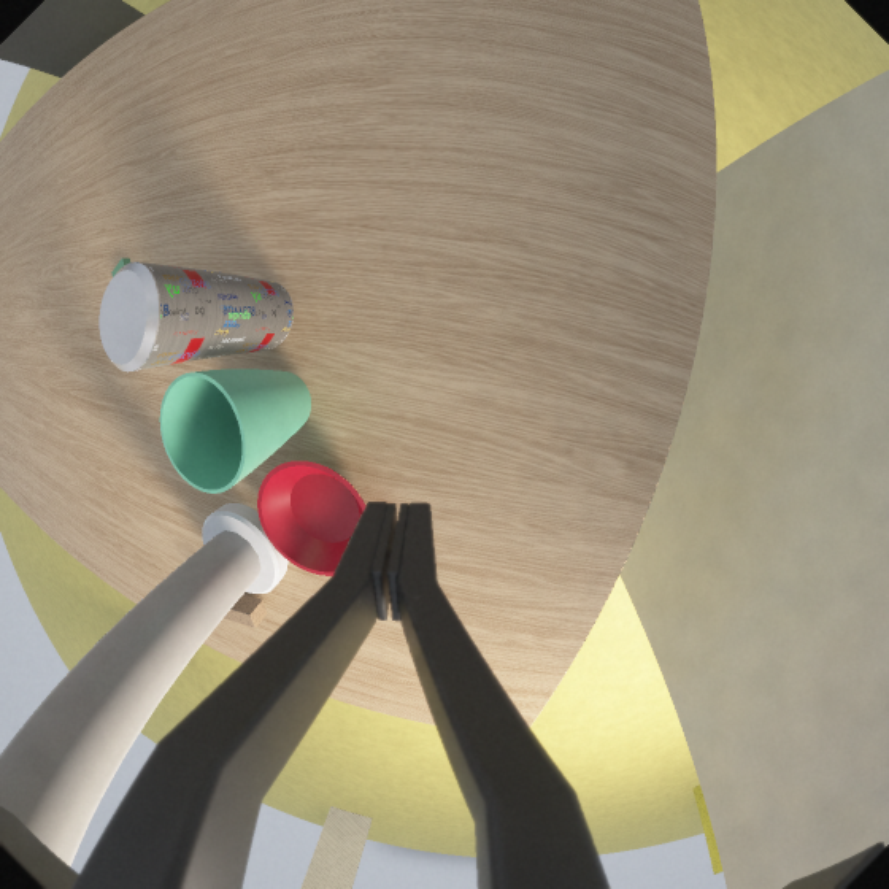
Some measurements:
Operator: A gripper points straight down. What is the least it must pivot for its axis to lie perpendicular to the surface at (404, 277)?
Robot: 0°
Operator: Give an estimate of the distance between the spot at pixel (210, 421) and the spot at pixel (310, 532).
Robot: 0.13 m
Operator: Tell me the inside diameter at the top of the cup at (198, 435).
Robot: 0.06 m
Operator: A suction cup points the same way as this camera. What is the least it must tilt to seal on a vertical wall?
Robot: 72°
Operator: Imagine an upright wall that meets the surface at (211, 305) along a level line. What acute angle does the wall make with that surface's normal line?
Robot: 90°
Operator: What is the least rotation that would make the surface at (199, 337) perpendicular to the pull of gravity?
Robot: 90°
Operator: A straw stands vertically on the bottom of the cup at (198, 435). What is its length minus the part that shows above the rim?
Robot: 0.09 m
